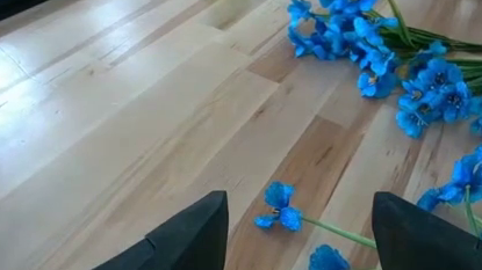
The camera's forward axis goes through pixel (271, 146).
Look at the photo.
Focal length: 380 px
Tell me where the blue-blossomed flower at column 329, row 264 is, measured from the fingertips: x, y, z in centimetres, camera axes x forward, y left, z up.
[10.1, -2.3, -4.7]
